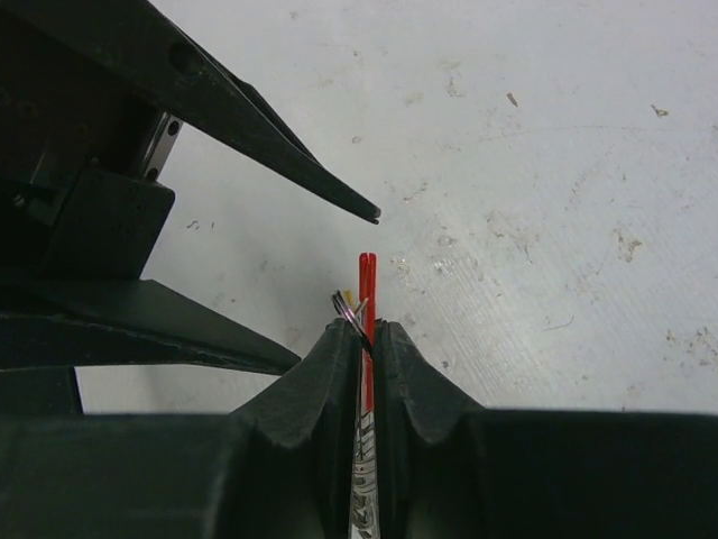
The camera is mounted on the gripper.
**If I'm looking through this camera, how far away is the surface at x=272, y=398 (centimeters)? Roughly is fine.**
8 cm

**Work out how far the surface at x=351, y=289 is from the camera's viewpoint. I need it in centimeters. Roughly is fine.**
31 cm

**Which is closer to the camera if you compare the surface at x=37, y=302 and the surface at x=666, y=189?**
The surface at x=37, y=302

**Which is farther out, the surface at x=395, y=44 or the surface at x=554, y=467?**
The surface at x=395, y=44

